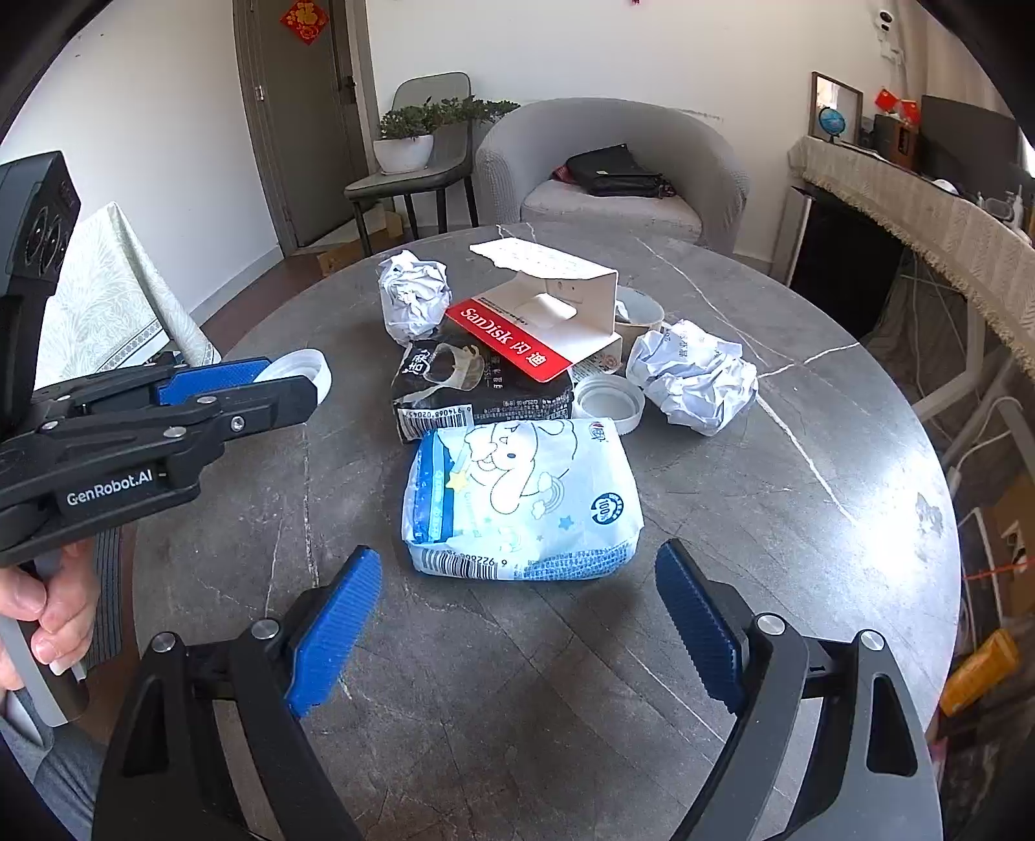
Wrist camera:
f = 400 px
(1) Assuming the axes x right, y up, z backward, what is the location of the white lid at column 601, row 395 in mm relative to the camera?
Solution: (39, 18, -177)
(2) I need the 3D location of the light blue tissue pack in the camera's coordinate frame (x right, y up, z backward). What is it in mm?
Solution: (0, -21, -130)
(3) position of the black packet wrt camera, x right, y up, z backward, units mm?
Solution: (-26, 22, -156)
